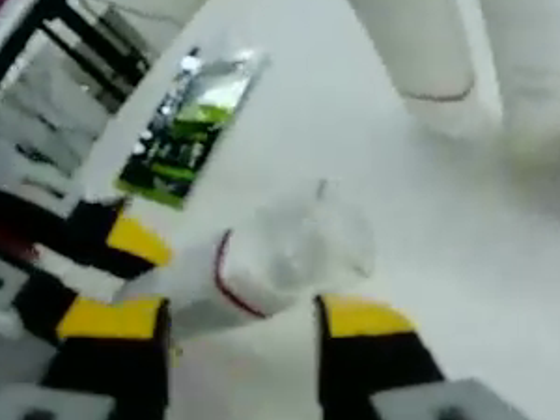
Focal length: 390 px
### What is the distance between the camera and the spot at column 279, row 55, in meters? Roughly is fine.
Close to 0.31 m.

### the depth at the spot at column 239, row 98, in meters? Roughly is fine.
Around 0.31 m.

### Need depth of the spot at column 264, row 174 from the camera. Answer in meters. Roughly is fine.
Roughly 0.25 m.

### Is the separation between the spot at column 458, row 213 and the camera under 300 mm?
yes

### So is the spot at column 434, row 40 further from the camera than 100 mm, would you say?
yes

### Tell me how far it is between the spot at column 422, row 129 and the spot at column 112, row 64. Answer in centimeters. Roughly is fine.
Close to 66 cm.

